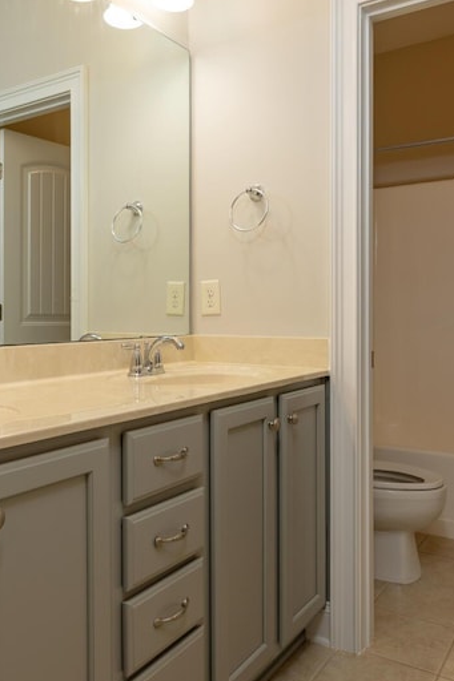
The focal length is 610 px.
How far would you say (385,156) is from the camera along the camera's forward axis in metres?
3.20

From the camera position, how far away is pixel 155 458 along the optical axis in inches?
46.8

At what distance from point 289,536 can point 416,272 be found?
1882 millimetres

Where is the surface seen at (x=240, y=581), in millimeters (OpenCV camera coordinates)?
(29, 564, 1485)

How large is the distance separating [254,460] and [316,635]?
2.54 ft

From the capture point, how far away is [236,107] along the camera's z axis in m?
2.04

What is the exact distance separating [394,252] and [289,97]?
1478mm

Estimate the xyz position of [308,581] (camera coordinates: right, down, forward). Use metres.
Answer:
(0.23, 0.68, 1.80)

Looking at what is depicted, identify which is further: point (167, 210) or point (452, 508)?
point (452, 508)

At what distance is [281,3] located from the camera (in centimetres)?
192

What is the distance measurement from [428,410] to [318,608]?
1507 mm

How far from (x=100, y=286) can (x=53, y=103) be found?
555 mm

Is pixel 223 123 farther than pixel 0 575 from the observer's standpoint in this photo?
Yes

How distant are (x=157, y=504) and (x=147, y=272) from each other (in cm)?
99

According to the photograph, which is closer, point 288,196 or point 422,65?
point 288,196

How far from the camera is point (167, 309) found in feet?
6.93

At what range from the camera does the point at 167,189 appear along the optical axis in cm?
209

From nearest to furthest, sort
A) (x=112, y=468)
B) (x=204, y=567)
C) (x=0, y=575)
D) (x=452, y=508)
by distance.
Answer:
(x=0, y=575), (x=112, y=468), (x=204, y=567), (x=452, y=508)

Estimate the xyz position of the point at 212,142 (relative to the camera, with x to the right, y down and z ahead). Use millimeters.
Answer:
(-53, -702, 2109)

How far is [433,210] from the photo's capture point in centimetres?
308

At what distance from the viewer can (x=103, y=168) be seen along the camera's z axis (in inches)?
73.7

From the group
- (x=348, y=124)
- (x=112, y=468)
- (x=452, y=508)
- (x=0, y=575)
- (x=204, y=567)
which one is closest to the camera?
(x=0, y=575)

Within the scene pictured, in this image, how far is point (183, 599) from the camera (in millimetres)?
1283
